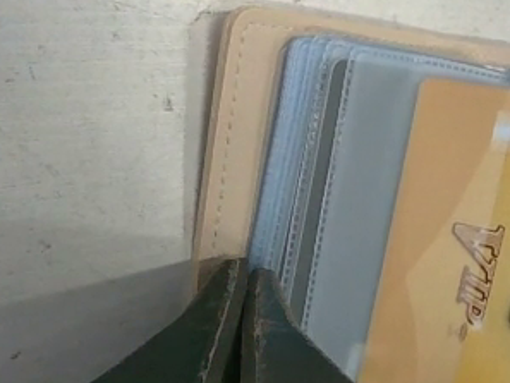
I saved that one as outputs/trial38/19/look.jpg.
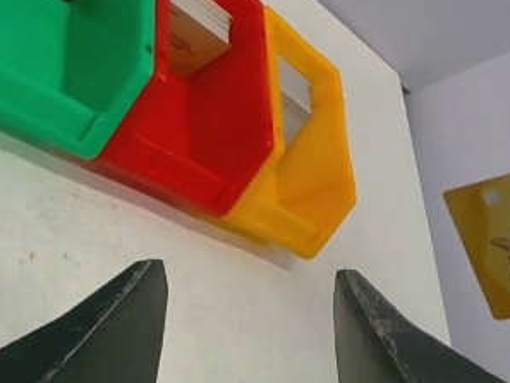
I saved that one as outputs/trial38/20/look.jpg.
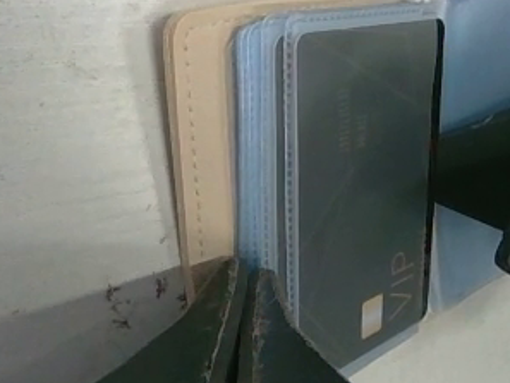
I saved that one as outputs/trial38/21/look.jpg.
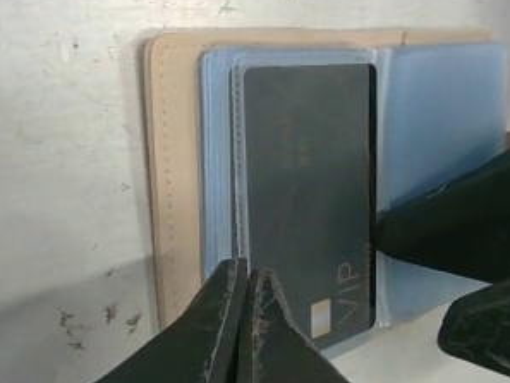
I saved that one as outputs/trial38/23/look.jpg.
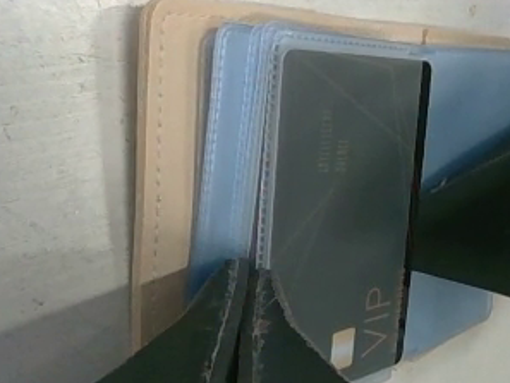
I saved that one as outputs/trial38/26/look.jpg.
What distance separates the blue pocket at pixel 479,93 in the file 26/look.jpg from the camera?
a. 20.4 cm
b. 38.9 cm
a.
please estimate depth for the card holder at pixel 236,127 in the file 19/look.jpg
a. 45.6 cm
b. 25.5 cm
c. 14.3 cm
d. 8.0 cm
c.
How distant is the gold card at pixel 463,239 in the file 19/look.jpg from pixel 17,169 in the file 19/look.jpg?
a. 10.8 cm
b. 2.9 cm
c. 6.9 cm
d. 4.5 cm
a.
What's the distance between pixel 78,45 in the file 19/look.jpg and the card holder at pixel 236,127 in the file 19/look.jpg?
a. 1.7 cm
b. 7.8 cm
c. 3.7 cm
c.
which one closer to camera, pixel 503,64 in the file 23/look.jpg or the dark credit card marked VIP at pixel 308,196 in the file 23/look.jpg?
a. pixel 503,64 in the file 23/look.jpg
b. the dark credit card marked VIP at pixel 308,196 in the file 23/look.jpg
b.
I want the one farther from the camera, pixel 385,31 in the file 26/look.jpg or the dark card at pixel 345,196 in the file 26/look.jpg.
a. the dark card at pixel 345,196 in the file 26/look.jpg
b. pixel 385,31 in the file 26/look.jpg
b.
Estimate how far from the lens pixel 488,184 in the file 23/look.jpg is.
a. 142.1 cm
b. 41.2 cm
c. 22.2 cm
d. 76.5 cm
c.
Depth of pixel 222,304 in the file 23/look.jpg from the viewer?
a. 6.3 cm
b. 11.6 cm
b.
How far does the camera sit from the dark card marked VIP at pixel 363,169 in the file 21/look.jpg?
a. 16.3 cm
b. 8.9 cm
a.
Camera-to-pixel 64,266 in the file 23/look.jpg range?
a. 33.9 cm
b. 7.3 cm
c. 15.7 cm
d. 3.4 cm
c.
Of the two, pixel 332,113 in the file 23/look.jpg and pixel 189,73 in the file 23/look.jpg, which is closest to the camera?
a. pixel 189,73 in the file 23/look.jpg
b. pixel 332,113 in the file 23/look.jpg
a.
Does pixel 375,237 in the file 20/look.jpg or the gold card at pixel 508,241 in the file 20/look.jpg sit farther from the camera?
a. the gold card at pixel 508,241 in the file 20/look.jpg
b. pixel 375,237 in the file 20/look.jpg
b.
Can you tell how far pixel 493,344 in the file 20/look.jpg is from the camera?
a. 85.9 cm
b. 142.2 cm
a.
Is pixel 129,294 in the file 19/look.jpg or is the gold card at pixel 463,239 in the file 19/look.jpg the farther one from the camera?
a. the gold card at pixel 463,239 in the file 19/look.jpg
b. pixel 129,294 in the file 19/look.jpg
a.
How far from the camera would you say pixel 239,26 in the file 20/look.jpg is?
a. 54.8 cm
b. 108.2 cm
a.
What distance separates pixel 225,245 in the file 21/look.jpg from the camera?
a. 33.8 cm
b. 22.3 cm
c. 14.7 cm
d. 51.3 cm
c.
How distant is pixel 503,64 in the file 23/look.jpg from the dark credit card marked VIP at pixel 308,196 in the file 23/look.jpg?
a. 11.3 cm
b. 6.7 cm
a.
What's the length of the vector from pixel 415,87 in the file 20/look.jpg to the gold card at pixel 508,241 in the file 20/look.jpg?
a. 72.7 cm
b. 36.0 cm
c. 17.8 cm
a.
